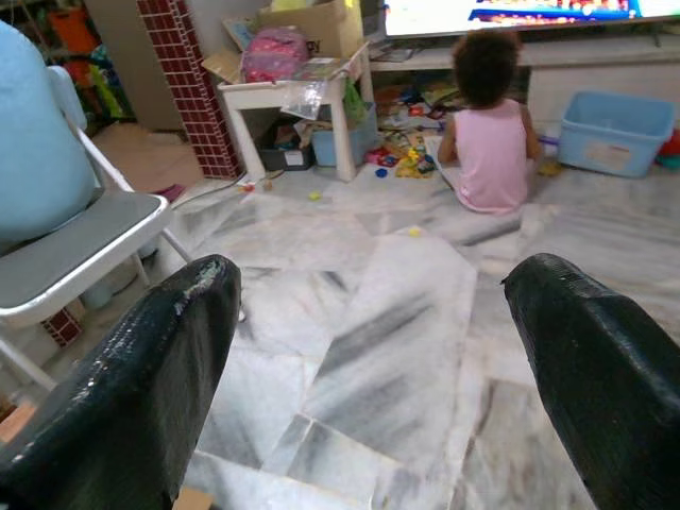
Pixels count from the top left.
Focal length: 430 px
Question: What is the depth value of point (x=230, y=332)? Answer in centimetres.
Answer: Its depth is about 9.5 centimetres.

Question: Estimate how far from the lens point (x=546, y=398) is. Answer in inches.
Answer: Estimated at 3.5 inches.

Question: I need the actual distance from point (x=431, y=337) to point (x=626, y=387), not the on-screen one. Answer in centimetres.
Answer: I get 100.9 centimetres.

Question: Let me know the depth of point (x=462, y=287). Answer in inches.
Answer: Around 45.4 inches.

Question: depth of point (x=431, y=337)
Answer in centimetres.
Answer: The camera is 103.8 centimetres from point (x=431, y=337).

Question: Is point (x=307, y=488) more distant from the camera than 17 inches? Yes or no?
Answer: Yes.

